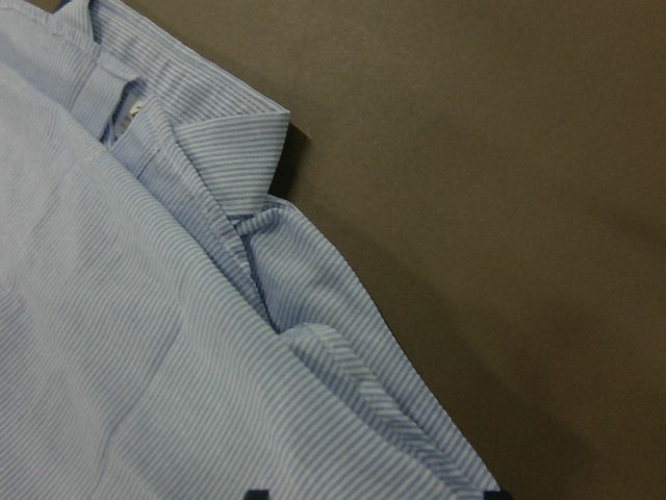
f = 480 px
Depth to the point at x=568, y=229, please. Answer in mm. 173 millimetres.
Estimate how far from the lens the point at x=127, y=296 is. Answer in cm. 22.2 centimetres.
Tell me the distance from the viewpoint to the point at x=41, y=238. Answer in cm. 25.6 centimetres.
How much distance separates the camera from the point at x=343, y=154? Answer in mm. 208 millimetres.
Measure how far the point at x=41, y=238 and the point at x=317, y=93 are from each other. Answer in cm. 16.6 centimetres.
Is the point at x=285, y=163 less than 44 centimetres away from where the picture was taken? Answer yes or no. Yes.
